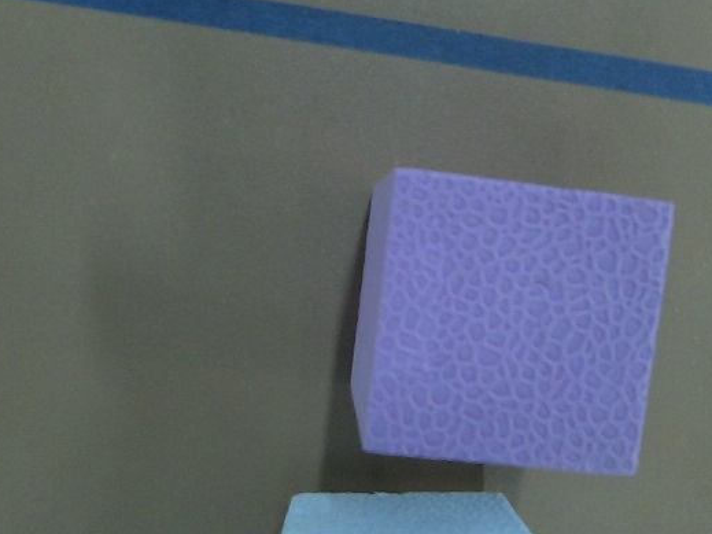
Along the camera's viewing axis, the point at (484, 144) is 19.2 centimeters out.
The distance from the camera to the point at (266, 65) is 18.6 centimeters.
In this photo, of the purple block at pixel (511, 323) and the point at (553, 137), the more distant one is the point at (553, 137).
The z-distance from the camera to the point at (67, 277) is 18.7 centimeters.
